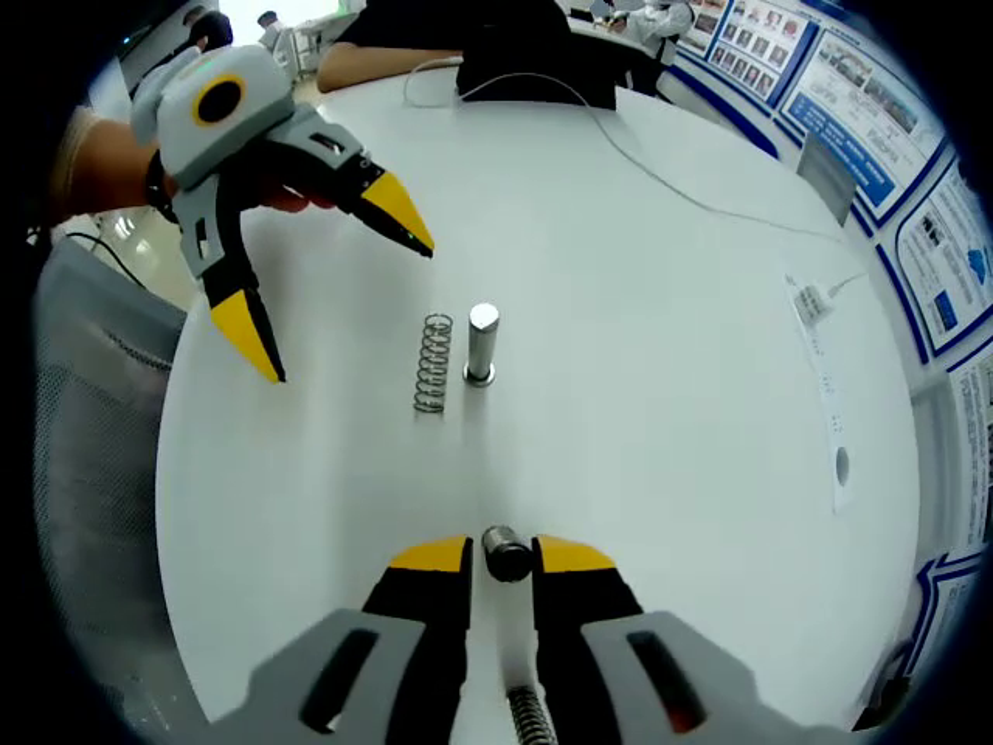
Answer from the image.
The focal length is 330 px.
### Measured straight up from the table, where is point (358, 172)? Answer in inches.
2.8

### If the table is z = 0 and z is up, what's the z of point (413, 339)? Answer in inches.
0.0

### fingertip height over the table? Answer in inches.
1.0

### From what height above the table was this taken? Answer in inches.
6.4

